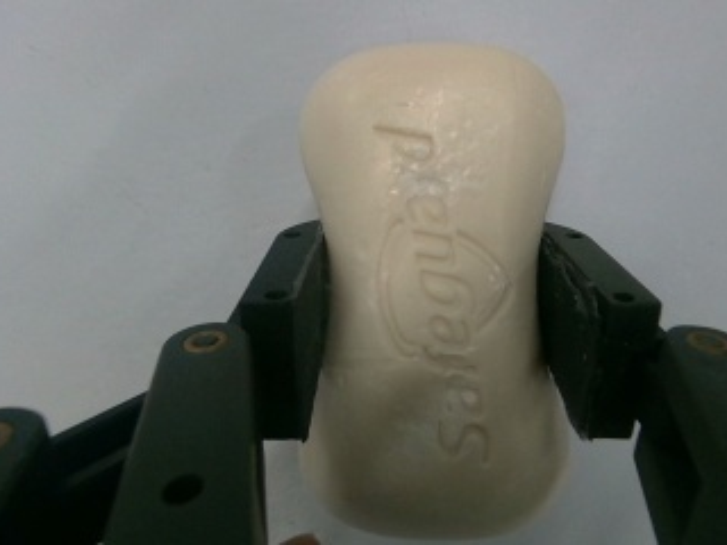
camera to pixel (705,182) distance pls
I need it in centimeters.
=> 11.9 cm
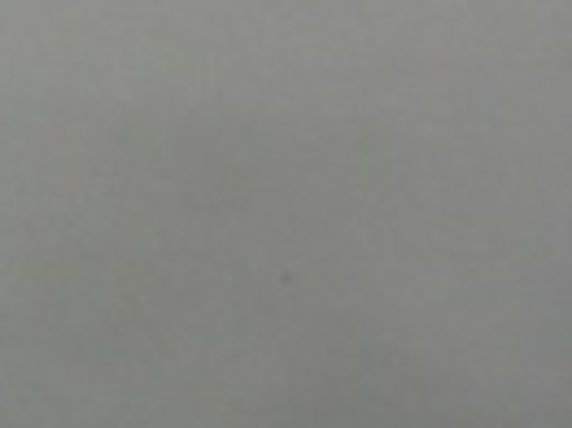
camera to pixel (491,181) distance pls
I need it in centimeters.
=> 16.8 cm
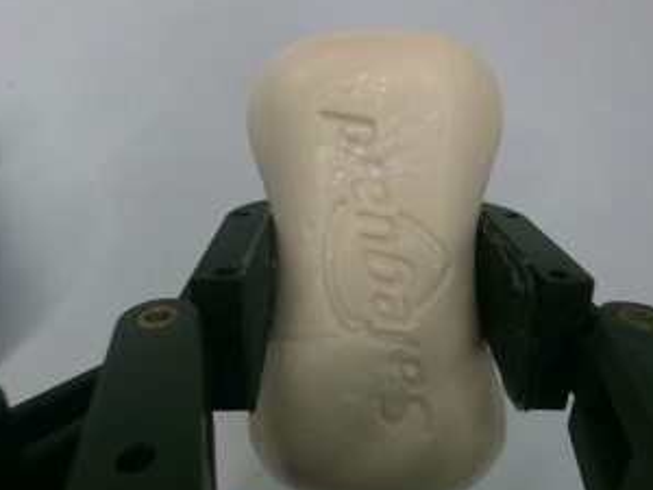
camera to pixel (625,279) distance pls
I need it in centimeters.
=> 16.9 cm
